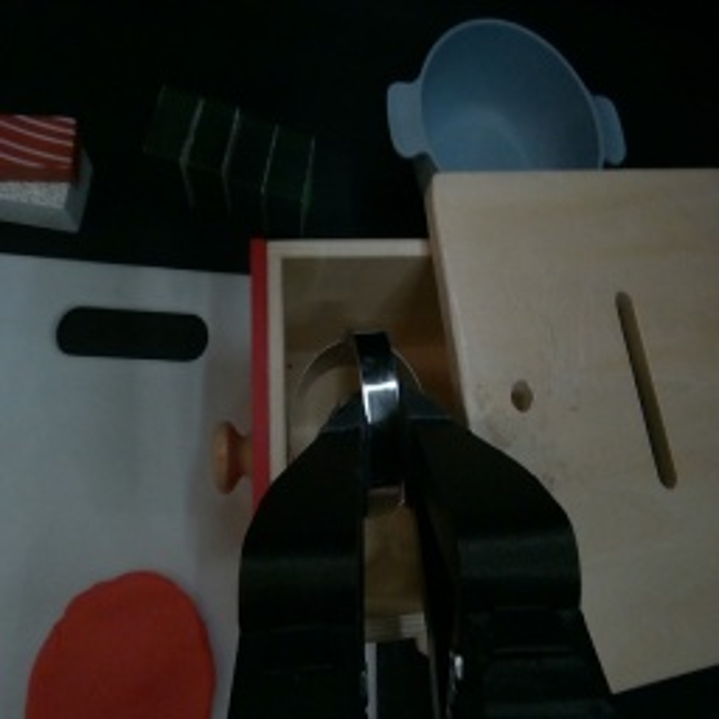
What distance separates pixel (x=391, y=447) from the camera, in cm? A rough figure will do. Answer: roughly 12 cm
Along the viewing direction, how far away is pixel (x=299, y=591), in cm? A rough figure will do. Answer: roughly 7 cm
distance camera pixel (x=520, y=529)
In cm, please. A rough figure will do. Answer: roughly 7 cm
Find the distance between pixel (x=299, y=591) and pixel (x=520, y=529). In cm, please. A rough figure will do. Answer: roughly 4 cm
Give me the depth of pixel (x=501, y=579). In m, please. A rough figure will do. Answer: roughly 0.07 m
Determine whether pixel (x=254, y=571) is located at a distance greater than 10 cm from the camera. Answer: no
